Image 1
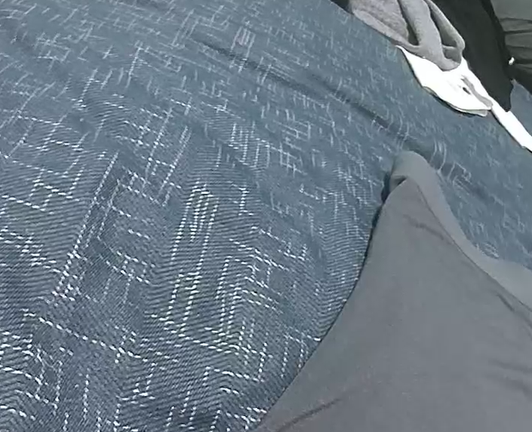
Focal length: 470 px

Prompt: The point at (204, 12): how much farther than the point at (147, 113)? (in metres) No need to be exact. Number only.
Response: 0.09

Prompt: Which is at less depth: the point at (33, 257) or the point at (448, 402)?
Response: point at (33, 257)

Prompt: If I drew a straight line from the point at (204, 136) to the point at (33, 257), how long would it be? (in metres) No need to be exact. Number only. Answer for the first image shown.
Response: 0.09

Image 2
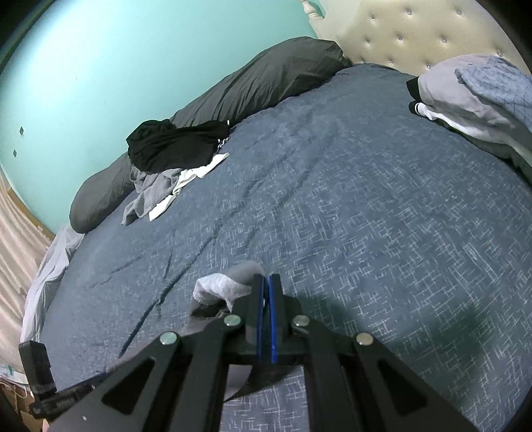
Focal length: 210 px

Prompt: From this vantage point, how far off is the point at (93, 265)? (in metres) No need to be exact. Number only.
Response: 0.56

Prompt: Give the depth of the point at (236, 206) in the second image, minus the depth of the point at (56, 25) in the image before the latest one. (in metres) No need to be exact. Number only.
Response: 0.17

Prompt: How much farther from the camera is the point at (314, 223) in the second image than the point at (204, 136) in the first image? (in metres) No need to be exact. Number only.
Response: 0.08

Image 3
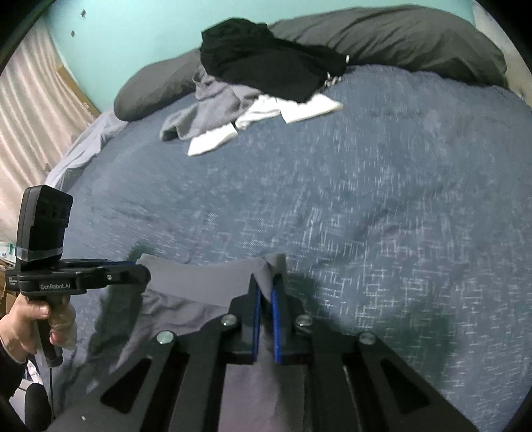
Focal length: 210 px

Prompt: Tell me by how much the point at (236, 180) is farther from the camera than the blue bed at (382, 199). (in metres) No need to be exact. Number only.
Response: 0.09

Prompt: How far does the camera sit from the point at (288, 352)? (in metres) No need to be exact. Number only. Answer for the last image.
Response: 0.06

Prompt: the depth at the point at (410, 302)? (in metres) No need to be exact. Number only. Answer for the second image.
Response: 0.13

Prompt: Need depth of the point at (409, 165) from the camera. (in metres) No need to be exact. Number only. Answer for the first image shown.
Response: 0.25

